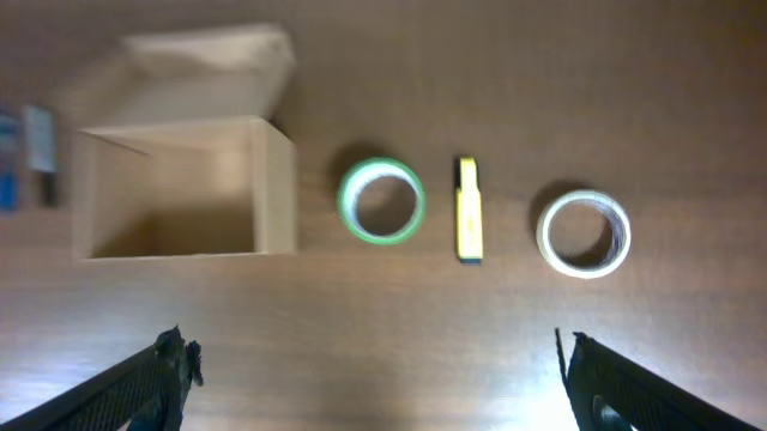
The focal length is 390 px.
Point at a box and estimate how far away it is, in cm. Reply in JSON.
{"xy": [185, 172], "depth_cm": 48.7}
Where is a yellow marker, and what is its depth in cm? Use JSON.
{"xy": [467, 187], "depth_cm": 43.6}
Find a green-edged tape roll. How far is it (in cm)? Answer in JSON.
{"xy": [376, 168], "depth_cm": 42.0}
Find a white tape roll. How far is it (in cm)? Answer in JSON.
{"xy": [590, 198], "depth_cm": 41.7}
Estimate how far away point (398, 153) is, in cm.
46.4
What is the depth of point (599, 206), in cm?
42.6
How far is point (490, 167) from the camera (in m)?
0.45
